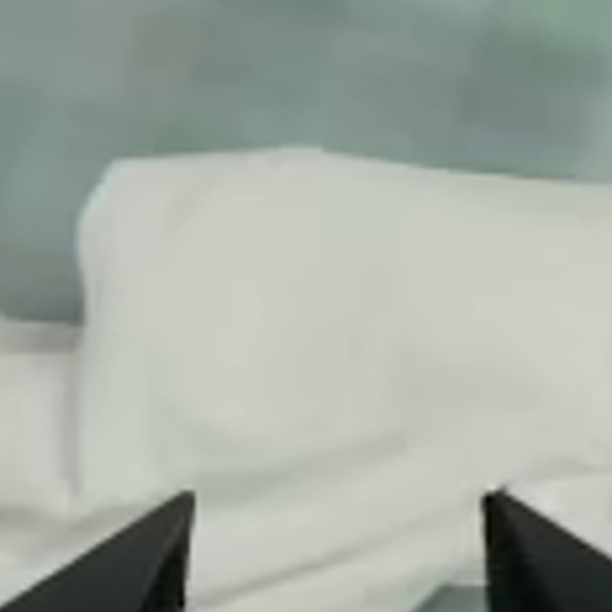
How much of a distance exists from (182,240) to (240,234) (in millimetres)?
15

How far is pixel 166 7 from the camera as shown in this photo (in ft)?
1.168

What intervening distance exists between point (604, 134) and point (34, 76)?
0.546ft

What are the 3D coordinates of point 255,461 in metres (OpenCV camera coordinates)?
(-0.013, 0.040, 0.309)

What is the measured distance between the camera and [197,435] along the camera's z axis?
1.010ft

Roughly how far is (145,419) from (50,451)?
0.031 meters

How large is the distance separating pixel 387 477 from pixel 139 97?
133 mm

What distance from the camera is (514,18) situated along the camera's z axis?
0.341 metres

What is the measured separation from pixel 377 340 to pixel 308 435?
0.098 feet

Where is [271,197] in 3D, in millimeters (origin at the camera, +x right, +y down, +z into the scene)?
(-9, -28, 310)

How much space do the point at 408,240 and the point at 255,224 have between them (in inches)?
1.54

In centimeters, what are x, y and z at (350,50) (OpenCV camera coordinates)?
(1.3, -7.4, 34.7)

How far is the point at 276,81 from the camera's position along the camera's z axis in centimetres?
34.9

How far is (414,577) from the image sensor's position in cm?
31.6

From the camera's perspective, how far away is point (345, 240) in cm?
30.6

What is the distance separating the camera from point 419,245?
0.305 metres

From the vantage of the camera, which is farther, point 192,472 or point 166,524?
point 192,472

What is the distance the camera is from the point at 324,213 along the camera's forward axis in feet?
1.010

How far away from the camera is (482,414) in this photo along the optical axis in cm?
30.7

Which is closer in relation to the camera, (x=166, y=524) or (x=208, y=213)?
(x=166, y=524)
